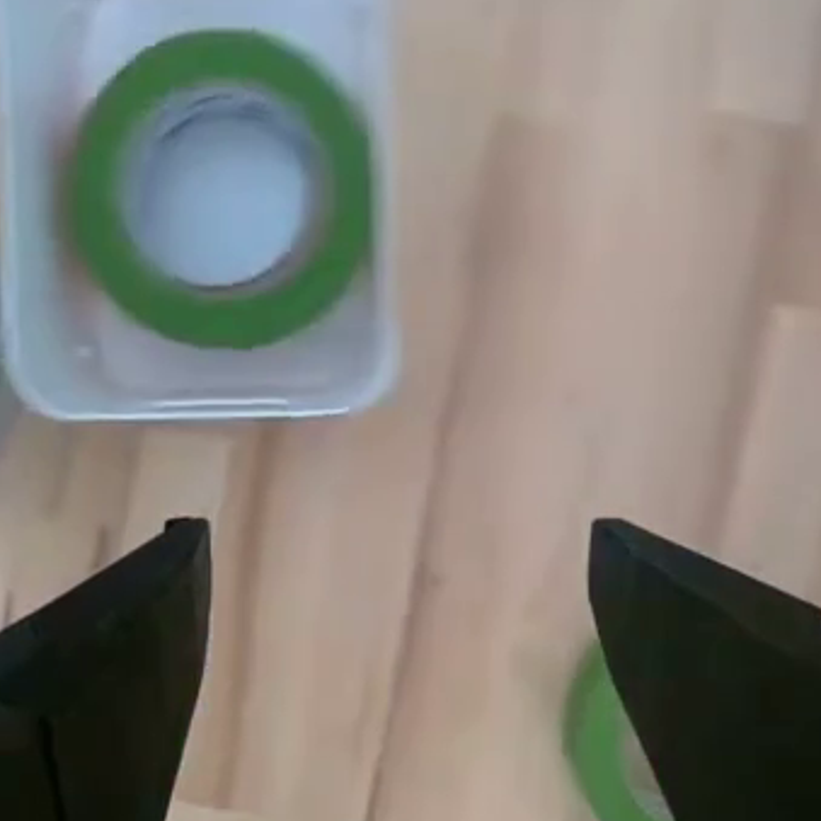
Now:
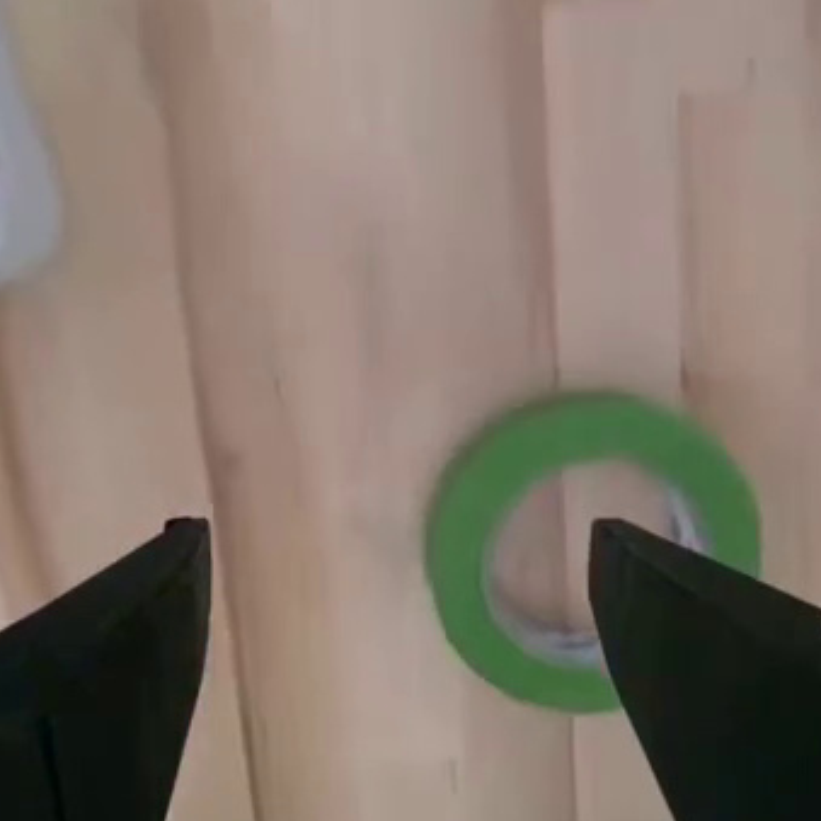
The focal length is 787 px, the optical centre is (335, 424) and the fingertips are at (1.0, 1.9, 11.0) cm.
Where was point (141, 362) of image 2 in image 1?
[388, 494]
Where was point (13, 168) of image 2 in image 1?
[390, 338]
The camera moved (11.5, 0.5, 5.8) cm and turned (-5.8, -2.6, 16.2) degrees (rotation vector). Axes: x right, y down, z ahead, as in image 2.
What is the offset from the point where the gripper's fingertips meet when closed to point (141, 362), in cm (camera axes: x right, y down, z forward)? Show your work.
Match in image 1: (388, 494)
Lens distortion: small
Without the rotation = (388, 494) rotated by (5.8, 2.6, -16.2) degrees = (430, 393)
Parallax in x = 430 − 141 = 289 px
Pixels from centre = 430 − 335 = 95 px
Depth = (focal length × move right − pixels from centre × move ahead) / parallax = (787 × 11.5 − 95 × 5.8) / 289 = (9050.5 − 551) / 289 = 8499.5 / 289 = 29.4 cm
Right of the camera = (x − centre x) × depth / focal length = (141 − 335) × 29.4 / 787 = -7.2 cm
Down from the camera = (y − centre y) × depth / focal length = (362 − 424) × 29.4 / 787 = -2.3 cm
From the fingertips = (right, down, depth) − fingertips = (-7.2, -2.3, 29.4) − (1.0, 1.9, 11.0) = (-8.2, -4.2, 18.4) cm
Is that point where the fingertips would close? no
